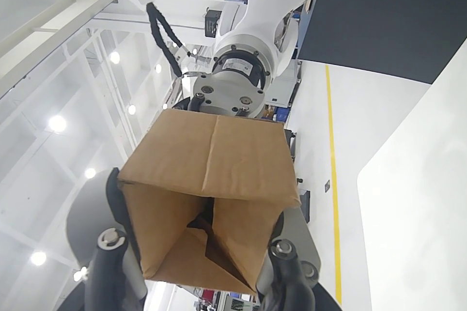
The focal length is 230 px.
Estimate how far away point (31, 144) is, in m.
4.072
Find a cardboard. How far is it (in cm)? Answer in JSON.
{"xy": [206, 184], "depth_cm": 10.5}
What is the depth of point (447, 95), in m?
0.356
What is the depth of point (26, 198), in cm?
415.3
